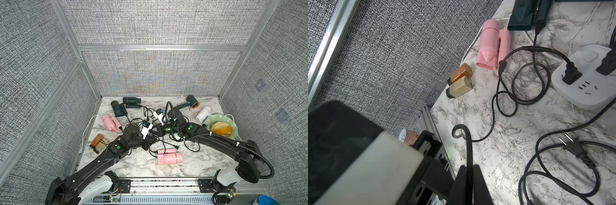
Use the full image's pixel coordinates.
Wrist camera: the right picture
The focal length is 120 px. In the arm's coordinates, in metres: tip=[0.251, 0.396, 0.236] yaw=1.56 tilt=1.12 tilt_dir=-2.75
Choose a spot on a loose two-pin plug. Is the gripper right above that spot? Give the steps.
Loose two-pin plug: pixel (574, 147)
Going straight down, the gripper lands at: (540, 176)
Error right in the image ≈ 0.071 m
Error up in the image ≈ 0.042 m
Image right, in the arm's axes = (cos(yaw), sin(yaw)) = (cos(1.56), sin(1.56)) = (0.011, 1.000)
Image up, in the arm's axes = (-sin(yaw), cos(yaw)) = (-1.000, 0.011)
Move = error right × image right + error up × image up = 0.071 × (0.011, 1.000) + 0.042 × (-1.000, 0.011) = (-0.041, 0.071) m
Target = tip + move = (0.251, 0.396) + (-0.041, 0.071) = (0.210, 0.467) m
Distance to move = √((-0.041)² + 0.071²) = 0.082 m
Lined up (within 0.02 m)? 0.082 ≥ 0.02, so no
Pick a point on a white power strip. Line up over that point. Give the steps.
White power strip: pixel (604, 87)
Going straight down, the gripper lands at: (540, 176)
Error right in the image ≈ 0.140 m
Error up in the image ≈ 0.124 m
Image right, in the arm's axes = (cos(yaw), sin(yaw)) = (cos(1.56), sin(1.56)) = (0.011, 1.000)
Image up, in the arm's axes = (-sin(yaw), cos(yaw)) = (-1.000, 0.011)
Move = error right × image right + error up × image up = 0.140 × (0.011, 1.000) + 0.124 × (-1.000, 0.011) = (-0.122, 0.141) m
Target = tip + move = (0.251, 0.396) + (-0.122, 0.141) = (0.129, 0.537) m
Distance to move = √((-0.122)² + 0.141²) = 0.186 m
Lined up before the move (within 0.02 m)? 0.186 ≥ 0.02, so no
